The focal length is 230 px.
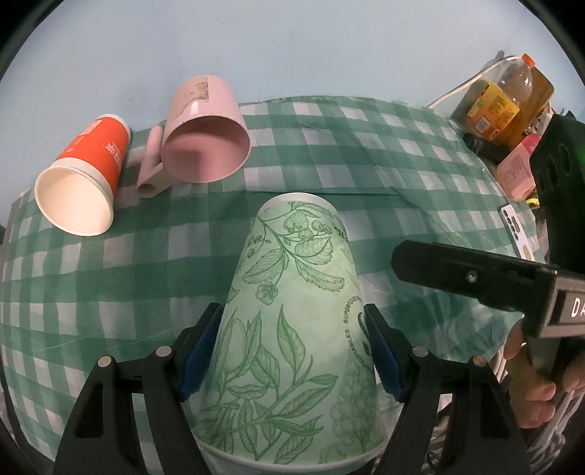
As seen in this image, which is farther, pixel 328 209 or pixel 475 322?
pixel 475 322

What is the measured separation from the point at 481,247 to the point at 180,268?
0.34 m

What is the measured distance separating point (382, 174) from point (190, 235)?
0.20 m

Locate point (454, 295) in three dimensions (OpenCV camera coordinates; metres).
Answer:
(0.168, 0.051, 0.182)

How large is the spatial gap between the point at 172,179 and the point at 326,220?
14.2 cm

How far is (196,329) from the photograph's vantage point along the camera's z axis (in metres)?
0.09

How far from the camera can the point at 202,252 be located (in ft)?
0.55

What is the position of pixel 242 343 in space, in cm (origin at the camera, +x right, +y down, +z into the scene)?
(-1.7, 3.5, 7.4)

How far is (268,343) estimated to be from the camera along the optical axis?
2.79 inches

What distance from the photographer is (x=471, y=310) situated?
17.8 centimetres

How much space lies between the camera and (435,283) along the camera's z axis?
0.260 ft

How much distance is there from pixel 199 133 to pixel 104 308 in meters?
0.19

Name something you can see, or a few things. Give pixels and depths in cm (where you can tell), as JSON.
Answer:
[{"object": "green checked tablecloth", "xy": [110, 292], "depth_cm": 14.0}, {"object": "pink box", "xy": [519, 168]}, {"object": "pink mug", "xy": [205, 139], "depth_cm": 19.3}, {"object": "phone", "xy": [519, 234]}, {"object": "orange paper cup", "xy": [84, 175]}, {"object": "black bar", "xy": [472, 274], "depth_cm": 6.4}]

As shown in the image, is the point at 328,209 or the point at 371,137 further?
the point at 371,137

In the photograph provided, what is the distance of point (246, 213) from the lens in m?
0.18

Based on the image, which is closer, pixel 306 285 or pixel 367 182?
pixel 306 285

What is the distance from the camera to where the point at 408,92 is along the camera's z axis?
0.28 meters

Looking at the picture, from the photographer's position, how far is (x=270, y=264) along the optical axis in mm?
97
